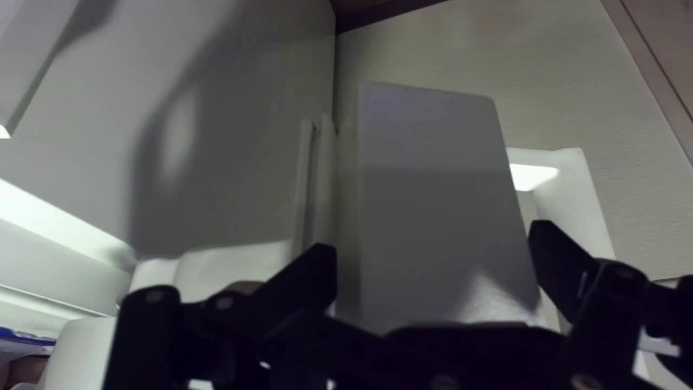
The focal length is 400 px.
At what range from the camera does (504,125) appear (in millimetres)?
1026

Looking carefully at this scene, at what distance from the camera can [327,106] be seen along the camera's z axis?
3.839 ft

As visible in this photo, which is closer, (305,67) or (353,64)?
(305,67)

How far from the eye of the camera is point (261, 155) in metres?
0.71

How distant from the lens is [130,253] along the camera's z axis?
0.40 metres

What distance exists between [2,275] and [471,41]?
48.21 inches

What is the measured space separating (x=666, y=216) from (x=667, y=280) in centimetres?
13.7

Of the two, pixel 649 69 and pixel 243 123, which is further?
pixel 649 69

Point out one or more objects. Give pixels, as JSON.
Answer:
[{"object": "white handle", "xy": [574, 201]}]

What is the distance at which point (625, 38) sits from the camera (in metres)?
1.05

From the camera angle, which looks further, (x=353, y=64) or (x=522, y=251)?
(x=353, y=64)

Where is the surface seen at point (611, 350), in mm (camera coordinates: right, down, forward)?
(52, 31, 79)

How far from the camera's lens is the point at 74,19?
29.8 cm

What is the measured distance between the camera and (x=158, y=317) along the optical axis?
9.5 centimetres

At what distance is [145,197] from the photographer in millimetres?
429

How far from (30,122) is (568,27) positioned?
1.27m

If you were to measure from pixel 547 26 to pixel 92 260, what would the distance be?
125.3 centimetres

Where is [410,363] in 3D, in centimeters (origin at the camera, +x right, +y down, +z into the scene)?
(1.1, 3.1, 7.4)
